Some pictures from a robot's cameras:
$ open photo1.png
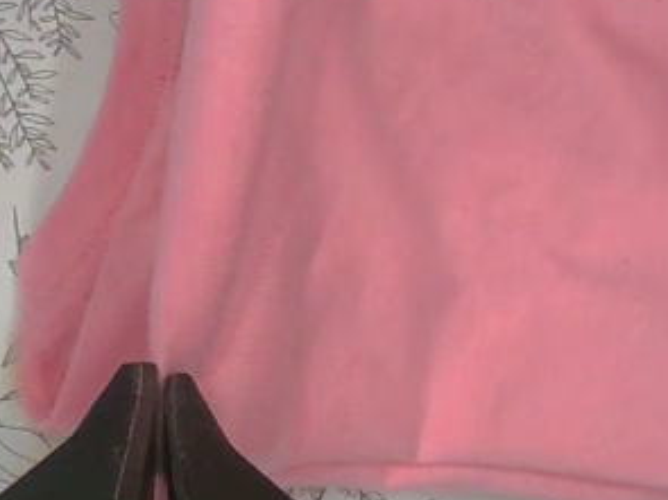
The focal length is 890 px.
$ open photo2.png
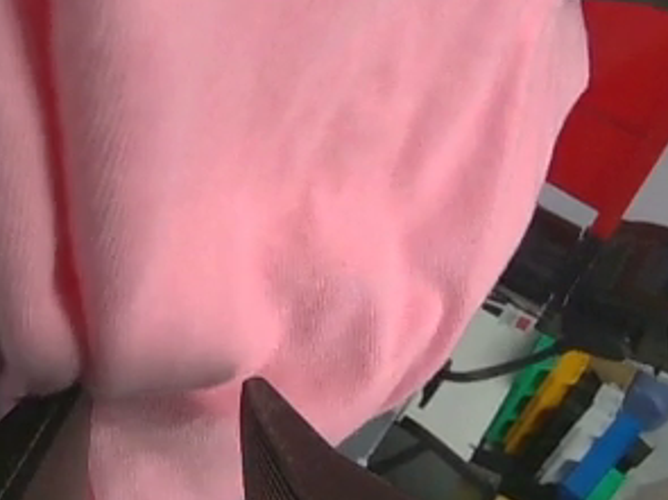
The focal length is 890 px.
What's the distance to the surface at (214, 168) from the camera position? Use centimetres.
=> Somewhere near 11.2cm.
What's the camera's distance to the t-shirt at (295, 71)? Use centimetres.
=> Estimated at 11.7cm.
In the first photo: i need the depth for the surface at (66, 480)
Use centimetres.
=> Maybe 9.0cm.
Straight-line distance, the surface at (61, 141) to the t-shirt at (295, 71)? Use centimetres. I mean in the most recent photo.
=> My estimate is 3.6cm.
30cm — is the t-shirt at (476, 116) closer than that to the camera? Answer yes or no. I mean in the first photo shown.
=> yes
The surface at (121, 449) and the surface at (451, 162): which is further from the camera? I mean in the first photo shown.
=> That's the surface at (451, 162).
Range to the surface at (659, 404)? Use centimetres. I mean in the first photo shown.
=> Roughly 23.7cm.
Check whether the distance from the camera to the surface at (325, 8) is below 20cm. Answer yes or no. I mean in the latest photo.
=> yes
